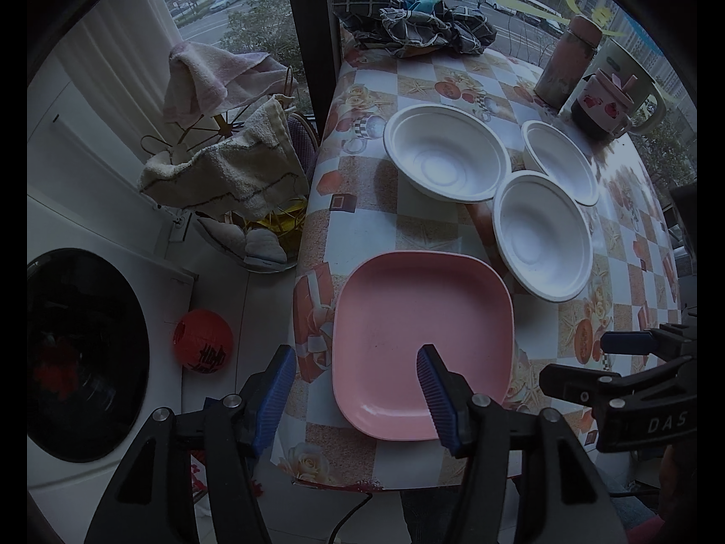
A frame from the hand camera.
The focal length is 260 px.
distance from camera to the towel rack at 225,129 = 399 mm.
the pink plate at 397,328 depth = 214 mm.
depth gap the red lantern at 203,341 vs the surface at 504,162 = 394 mm.
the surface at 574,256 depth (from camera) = 204 mm.
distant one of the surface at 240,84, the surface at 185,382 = The surface at 185,382.
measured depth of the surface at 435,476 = 188 mm.
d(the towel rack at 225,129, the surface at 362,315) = 472 mm.
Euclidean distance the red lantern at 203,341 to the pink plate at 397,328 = 616 mm.
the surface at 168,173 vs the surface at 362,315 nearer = The surface at 362,315.
